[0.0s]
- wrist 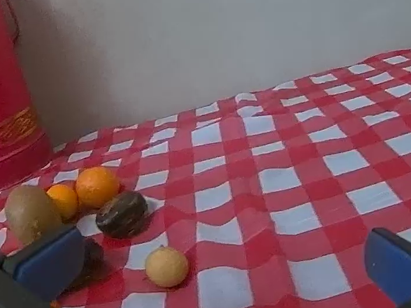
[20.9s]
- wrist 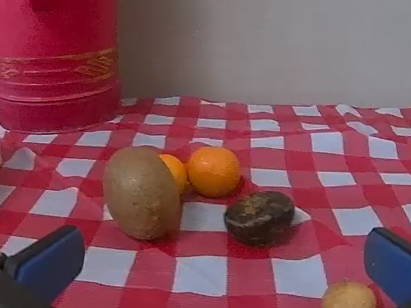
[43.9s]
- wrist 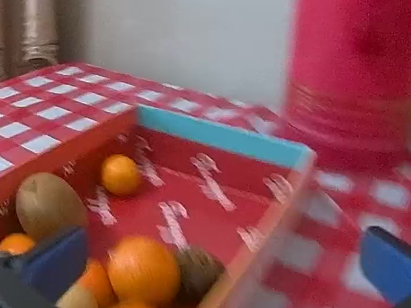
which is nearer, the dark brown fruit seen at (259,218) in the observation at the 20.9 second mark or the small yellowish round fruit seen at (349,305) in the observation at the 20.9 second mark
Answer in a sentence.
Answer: The dark brown fruit seen at (259,218) in the observation at the 20.9 second mark and the small yellowish round fruit seen at (349,305) in the observation at the 20.9 second mark differ in depth, and the closer of them is the small yellowish round fruit.
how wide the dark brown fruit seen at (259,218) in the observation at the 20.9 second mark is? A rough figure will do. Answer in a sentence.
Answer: The dark brown fruit seen at (259,218) in the observation at the 20.9 second mark is roughly 43 millimeters across.
